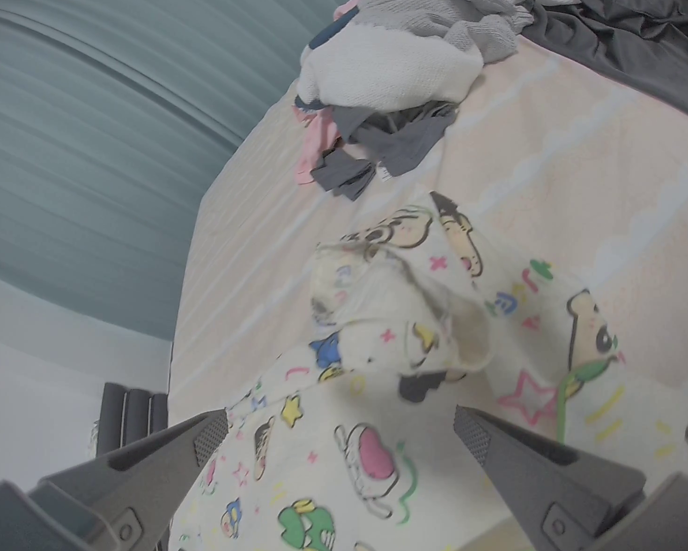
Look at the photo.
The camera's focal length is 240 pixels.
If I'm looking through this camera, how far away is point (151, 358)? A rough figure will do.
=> roughly 1505 millimeters
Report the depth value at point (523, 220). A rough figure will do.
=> roughly 121 millimeters
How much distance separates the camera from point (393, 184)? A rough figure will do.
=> roughly 205 millimeters
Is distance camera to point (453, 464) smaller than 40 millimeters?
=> no
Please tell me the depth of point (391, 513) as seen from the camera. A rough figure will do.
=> roughly 86 millimeters
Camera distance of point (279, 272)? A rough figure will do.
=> roughly 268 millimeters
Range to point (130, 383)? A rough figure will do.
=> roughly 1261 millimeters
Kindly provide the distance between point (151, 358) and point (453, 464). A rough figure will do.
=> roughly 2175 millimeters
